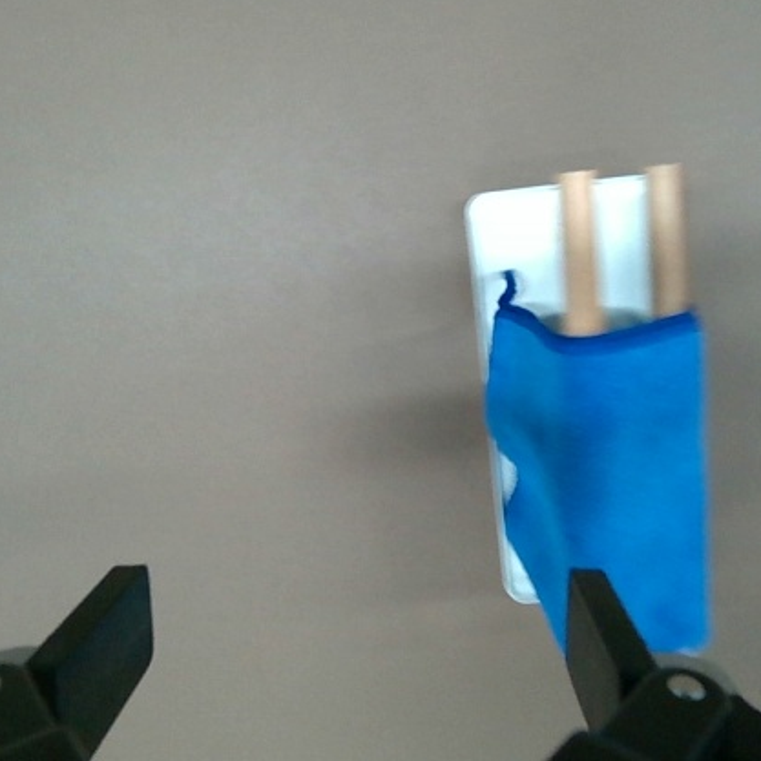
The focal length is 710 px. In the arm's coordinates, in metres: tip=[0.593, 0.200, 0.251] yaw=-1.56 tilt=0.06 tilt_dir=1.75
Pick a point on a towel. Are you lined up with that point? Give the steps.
Towel: at (608, 448)
Where the gripper would land: (411, 408)
Error right in the picture ≈ 0.086 m
Error up in the picture ≈ 0.006 m (measured parallel to the ground, though from here the point appears below the landing spot)
Picture right, in the arm's axes = (cos(yaw), sin(yaw)) = (cos(-1.56), sin(-1.56)) = (0.011, -1.000)
Picture up, in the arm's axes = (-sin(yaw), cos(yaw)) = (1.000, 0.011)
Move = error right × picture right + error up × picture up = 0.086 × (0.011, -1.000) + 0.006 × (1.000, 0.011) = (0.007, -0.086) m
Goal = tip + move = (0.593, 0.200) + (0.007, -0.086) = (0.600, 0.114) m
Length of the move = √(0.007² + (-0.086)²) = 0.086 m
Lined up (within 0.02 m)? 0.086 ≥ 0.02, so no
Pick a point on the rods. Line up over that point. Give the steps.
Rods: at (575, 247)
Where the gripper would land: (411, 408)
Error right in the picture ≈ 0.070 m
Error up in the picture ≈ 0.087 m
Picture right, in the arm's axes = (cos(yaw), sin(yaw)) = (cos(-1.56), sin(-1.56)) = (0.011, -1.000)
Picture up, in the arm's axes = (-sin(yaw), cos(yaw)) = (1.000, 0.011)
Move = error right × picture right + error up × picture up = 0.070 × (0.011, -1.000) + 0.087 × (1.000, 0.011) = (0.088, -0.069) m
Goal = tip + move = (0.593, 0.200) + (0.088, -0.069) = (0.681, 0.131) m
Length of the move = √(0.088² + (-0.069)²) = 0.112 m
Lined up already (within 0.02 m)? 0.112 ≥ 0.02, so no
